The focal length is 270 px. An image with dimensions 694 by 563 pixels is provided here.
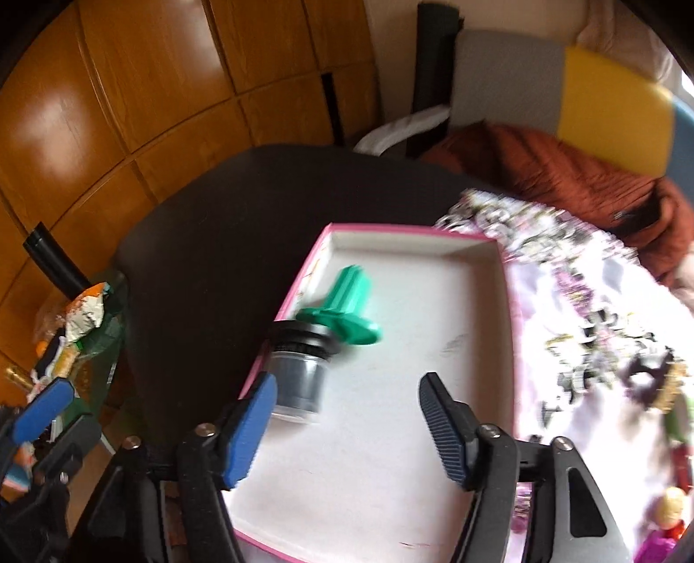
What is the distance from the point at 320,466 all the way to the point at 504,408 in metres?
0.137

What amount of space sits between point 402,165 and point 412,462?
1.432 ft

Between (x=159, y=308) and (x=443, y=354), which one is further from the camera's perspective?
(x=159, y=308)

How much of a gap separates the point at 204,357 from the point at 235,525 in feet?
0.548

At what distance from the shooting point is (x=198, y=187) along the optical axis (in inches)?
22.73

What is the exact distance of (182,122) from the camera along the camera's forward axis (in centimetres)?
59.4

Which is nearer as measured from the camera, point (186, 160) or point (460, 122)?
point (186, 160)

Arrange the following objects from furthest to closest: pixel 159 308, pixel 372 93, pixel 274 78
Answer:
pixel 372 93 > pixel 274 78 > pixel 159 308

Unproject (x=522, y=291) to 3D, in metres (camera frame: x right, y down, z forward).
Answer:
(0.169, 0.006, 0.221)

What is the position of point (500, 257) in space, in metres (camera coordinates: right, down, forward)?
(0.144, -0.025, 0.227)

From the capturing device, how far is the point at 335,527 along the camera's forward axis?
12.3cm

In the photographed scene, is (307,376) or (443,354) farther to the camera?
(443,354)

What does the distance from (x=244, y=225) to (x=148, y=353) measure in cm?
23.3

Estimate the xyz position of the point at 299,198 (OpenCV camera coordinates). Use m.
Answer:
(-0.074, -0.133, 0.412)

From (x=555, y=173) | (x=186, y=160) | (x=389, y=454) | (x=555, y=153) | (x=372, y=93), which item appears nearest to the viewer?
(x=389, y=454)

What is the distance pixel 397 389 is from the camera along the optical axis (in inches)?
7.36

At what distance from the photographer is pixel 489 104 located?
638 millimetres

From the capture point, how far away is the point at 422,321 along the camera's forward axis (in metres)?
0.222

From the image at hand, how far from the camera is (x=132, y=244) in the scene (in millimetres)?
478

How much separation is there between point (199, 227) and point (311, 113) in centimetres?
78.1

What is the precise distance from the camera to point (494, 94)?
0.606 meters

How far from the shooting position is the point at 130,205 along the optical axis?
575 millimetres

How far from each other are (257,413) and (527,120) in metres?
0.932
